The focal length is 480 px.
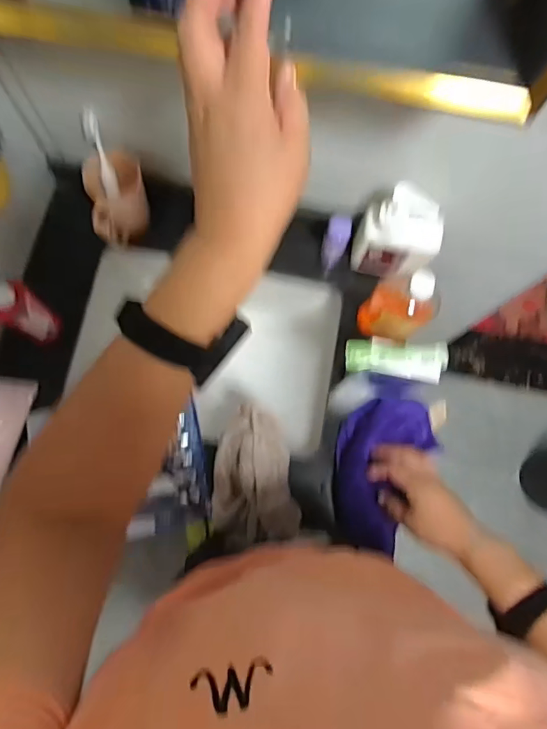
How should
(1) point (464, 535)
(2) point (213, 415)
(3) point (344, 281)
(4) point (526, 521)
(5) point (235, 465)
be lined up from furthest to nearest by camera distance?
(4) point (526, 521)
(2) point (213, 415)
(3) point (344, 281)
(5) point (235, 465)
(1) point (464, 535)

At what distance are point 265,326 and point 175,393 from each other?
0.529 meters

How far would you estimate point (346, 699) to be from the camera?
224mm

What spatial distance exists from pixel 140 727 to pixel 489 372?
158.0 cm

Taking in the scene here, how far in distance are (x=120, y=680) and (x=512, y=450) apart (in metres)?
1.531

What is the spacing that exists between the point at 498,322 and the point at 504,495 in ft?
1.785

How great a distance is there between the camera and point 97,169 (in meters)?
0.658

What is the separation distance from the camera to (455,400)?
4.854 feet

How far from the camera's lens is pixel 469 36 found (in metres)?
0.414

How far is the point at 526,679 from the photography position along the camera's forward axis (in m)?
0.266

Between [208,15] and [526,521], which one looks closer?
[208,15]

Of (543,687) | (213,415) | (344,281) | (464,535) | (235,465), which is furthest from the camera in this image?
(213,415)

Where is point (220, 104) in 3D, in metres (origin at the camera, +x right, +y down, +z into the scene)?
(-0.032, -0.155, 0.280)

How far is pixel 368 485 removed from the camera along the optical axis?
66.3 cm

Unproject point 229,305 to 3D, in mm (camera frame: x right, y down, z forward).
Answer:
(-30, -41, 328)

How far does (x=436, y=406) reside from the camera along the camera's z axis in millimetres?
764

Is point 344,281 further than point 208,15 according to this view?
Yes

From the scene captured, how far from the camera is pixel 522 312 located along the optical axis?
159.9 cm

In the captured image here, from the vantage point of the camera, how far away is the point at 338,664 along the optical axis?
0.252 metres

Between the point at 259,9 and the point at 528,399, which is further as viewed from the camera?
the point at 528,399

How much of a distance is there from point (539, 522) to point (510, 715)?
1.464 meters

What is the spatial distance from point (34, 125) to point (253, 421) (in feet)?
1.683

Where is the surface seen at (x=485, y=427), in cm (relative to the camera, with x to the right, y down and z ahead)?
(65.1, 19.2, 150.6)
